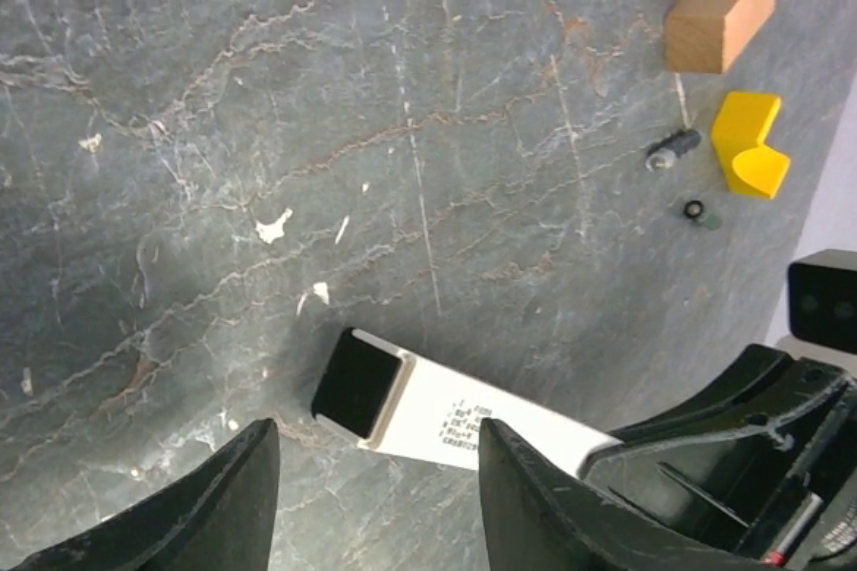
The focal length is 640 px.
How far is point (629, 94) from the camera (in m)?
0.256
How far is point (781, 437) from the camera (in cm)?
25.9
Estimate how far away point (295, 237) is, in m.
0.159
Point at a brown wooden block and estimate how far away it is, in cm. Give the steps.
Pixel: (714, 30)
Edges: (664, 37), (752, 37)
Size in the image = 752 - 664 = 88 px
Physical size: about 3.6 cm
Distance from the camera = focal length * physical size / size in the image = 640 * 3.6 / 88 = 26.2 cm
